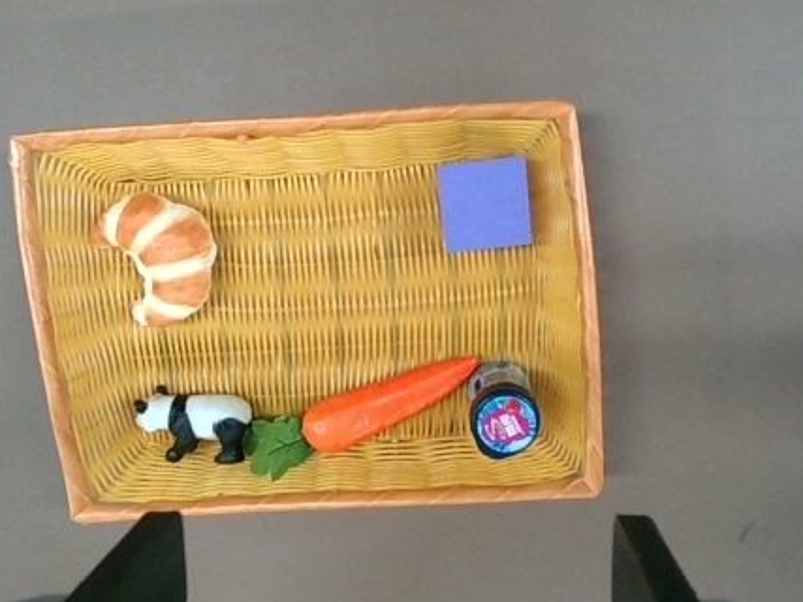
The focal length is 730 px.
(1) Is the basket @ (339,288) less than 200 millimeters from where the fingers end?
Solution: Nope.
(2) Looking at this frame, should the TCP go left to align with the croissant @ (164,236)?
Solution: Yep.
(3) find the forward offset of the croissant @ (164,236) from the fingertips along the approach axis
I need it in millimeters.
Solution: Still 362 millimeters.
